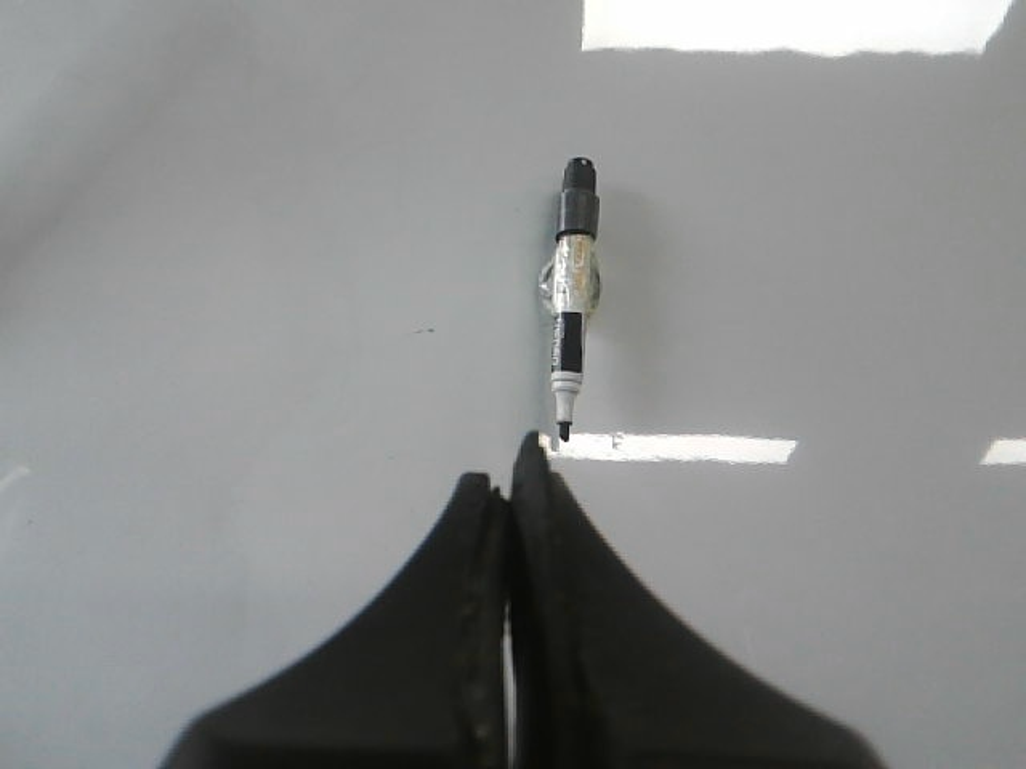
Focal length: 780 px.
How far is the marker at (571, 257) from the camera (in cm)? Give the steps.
Real size ~ 12.7 cm
Opposite edges: (571, 161), (571, 423)
Apparent size = 423 - 161 = 262 px
Depth = focal length * real size / apparent size = 780 * 12.7 / 262 = 37.8 cm
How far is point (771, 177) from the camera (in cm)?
40.4
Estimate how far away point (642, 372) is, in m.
0.380
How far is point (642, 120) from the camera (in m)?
0.407
